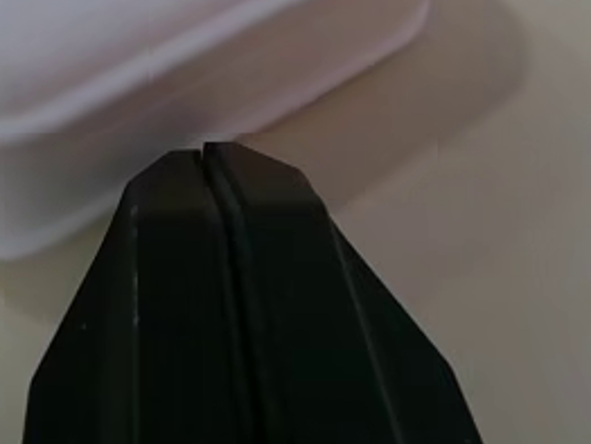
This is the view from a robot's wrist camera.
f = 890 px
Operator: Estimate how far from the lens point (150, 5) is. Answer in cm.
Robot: 8.0 centimeters
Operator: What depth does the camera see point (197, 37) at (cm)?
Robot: 8.3 centimeters
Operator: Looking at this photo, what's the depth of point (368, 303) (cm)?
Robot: 7.0 centimeters
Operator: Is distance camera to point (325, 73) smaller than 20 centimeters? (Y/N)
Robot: Y
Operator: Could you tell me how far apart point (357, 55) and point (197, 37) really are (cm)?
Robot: 3.4 centimeters
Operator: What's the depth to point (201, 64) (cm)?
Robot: 8.6 centimeters
